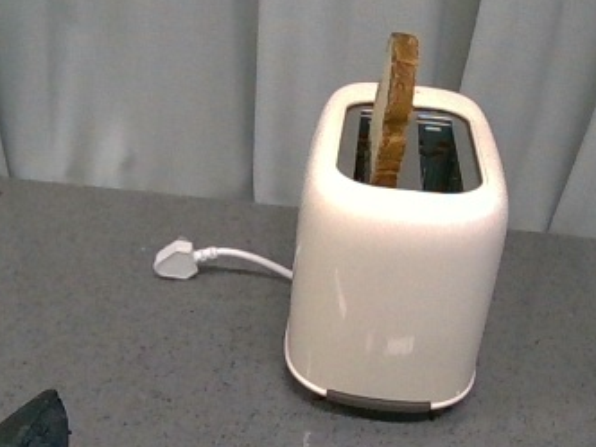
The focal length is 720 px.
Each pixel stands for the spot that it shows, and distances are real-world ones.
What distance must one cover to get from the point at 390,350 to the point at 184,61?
15.22 inches

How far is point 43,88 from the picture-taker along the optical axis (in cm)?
75.0

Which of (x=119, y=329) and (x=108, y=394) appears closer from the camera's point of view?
(x=108, y=394)

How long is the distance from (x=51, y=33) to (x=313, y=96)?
0.872 feet

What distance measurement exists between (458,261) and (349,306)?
72 millimetres

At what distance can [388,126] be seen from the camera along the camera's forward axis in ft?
1.385

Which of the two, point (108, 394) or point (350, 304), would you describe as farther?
point (108, 394)

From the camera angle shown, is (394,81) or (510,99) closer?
(394,81)

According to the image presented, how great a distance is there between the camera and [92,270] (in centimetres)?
63.9

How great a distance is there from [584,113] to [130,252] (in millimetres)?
440

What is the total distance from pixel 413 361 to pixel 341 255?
8.8cm

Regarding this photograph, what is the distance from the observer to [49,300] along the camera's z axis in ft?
1.955

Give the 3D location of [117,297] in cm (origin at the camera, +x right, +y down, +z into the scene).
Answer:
(-15.3, 6.3, 60.4)

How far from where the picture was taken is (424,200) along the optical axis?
1.369 feet

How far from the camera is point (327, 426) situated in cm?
47.8

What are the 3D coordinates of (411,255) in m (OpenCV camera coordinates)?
(0.067, 0.019, 0.421)

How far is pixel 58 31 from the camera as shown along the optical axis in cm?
71.7

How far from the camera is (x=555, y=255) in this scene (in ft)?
2.307

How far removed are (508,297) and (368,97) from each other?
223 millimetres

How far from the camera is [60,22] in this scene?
71.3 cm

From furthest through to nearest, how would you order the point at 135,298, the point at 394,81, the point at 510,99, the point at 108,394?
the point at 510,99 > the point at 135,298 > the point at 108,394 > the point at 394,81

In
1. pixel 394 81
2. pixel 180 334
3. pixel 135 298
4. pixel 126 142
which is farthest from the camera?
pixel 126 142

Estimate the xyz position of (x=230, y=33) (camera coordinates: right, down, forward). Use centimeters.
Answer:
(-6.3, -17.7, 69.0)
